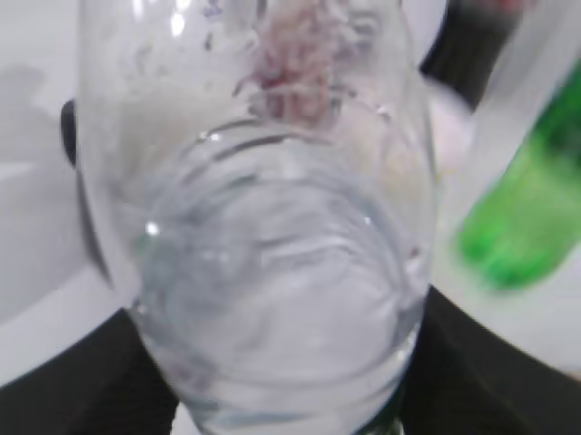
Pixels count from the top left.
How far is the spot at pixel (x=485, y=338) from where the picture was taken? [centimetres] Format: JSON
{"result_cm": 8.2}
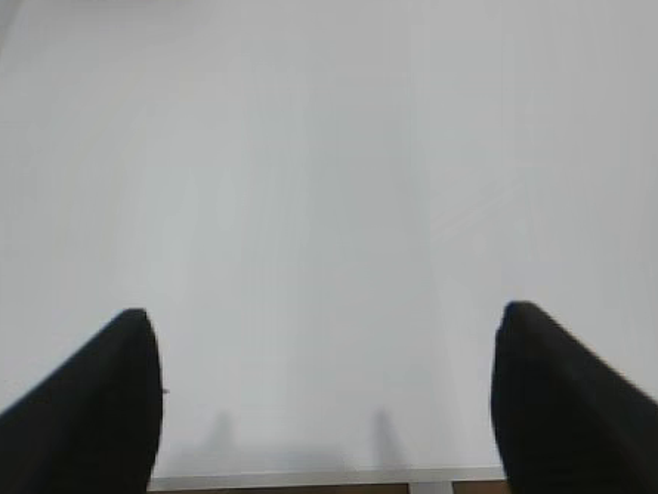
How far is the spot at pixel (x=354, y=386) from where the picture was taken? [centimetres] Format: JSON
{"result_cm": 28.1}
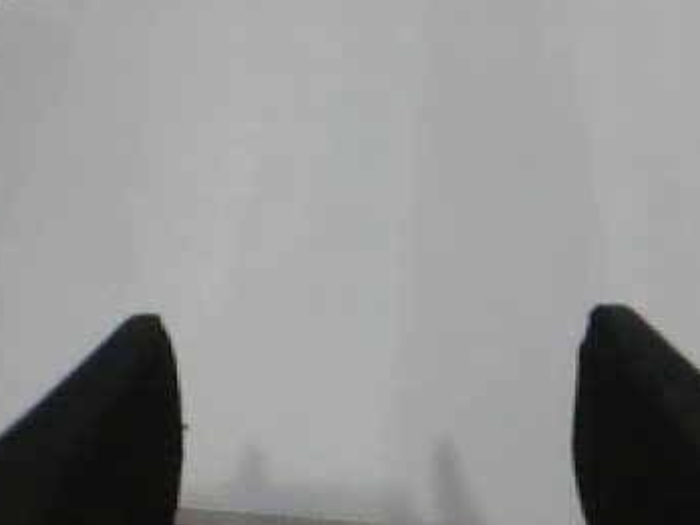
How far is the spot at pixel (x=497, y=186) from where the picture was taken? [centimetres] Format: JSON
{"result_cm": 31.9}
